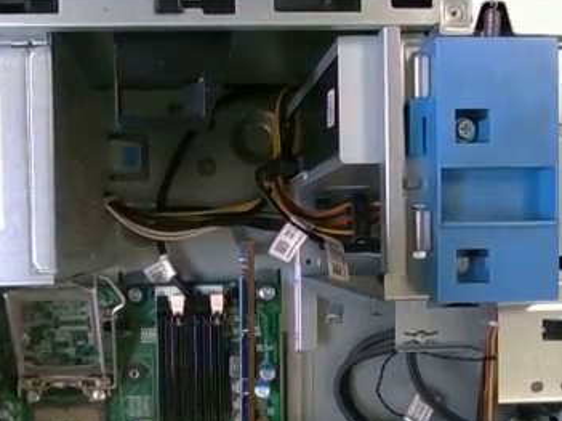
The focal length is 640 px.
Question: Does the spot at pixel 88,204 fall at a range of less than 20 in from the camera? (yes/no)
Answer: yes

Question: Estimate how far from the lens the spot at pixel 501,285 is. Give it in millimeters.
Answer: Maybe 204 mm.

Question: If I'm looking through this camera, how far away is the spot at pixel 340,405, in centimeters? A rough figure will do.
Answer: Maybe 36 cm.

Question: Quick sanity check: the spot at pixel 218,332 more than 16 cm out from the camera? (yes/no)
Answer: yes

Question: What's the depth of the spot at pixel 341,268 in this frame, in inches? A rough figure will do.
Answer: Roughly 13 in.

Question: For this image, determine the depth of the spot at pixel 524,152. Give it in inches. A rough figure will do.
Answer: Somewhere near 8 in.

